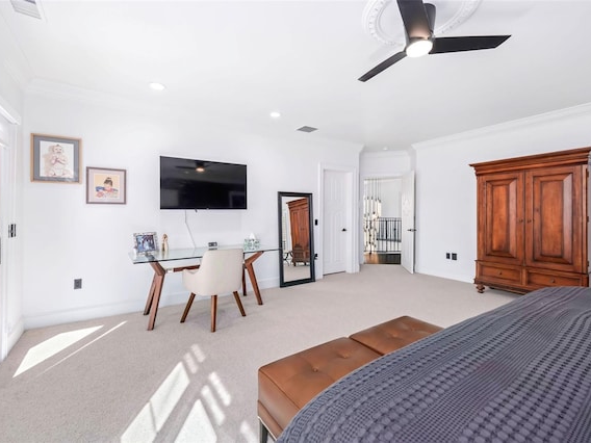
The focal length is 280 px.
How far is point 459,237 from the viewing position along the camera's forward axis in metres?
4.77

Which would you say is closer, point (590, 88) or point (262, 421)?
point (262, 421)

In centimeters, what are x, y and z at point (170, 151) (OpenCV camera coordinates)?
(-158, -89, 350)

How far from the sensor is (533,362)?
0.87 m

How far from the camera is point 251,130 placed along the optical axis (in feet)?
13.4

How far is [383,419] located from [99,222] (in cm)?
343

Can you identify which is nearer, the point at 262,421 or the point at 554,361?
the point at 554,361

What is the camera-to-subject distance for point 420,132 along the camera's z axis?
4.58 metres

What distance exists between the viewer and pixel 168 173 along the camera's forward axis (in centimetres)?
337

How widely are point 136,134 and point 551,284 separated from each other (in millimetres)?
5301

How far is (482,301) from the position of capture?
3.67 metres

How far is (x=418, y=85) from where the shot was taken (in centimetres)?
292

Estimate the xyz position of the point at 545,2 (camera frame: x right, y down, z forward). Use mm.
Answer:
(1620, -1420, 1809)

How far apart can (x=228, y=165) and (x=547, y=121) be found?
440cm

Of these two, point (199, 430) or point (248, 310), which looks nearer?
point (199, 430)

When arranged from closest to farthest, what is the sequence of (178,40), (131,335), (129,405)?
(129,405), (178,40), (131,335)

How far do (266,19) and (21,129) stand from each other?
2.61 m

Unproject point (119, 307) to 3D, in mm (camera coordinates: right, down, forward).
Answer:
(-1999, 971, 3145)

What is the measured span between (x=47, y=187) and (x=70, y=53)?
1.36 metres

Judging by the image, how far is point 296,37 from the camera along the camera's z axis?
2.10m

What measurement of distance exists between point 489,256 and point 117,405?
14.9 ft

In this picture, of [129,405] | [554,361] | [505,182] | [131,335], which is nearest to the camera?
[554,361]

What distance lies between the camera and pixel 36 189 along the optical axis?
2.79 meters
